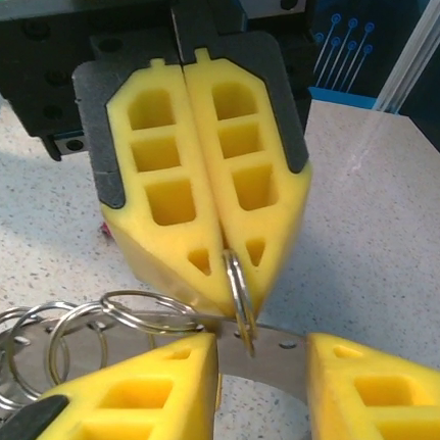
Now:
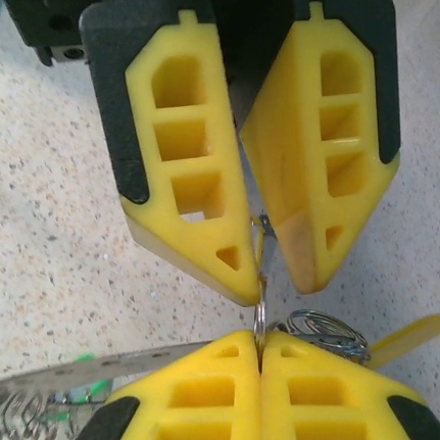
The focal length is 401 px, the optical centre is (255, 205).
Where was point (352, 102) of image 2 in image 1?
moved
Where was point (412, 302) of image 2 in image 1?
hidden
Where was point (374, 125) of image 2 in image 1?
moved
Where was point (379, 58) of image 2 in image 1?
moved
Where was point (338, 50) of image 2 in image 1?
moved
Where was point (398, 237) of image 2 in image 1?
hidden
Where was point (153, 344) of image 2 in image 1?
out of view
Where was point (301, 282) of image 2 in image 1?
moved
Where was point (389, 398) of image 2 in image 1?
on the gripper
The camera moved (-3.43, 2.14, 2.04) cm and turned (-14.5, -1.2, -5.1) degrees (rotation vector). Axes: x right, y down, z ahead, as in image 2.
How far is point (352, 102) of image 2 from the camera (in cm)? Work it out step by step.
Same point in image 1: it moved, so can't triangulate
Estimated depth ~ 9.4 cm
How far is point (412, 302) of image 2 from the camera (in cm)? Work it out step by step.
Same point in image 1: hidden, so can't triangulate
Estimated depth ~ 33.6 cm
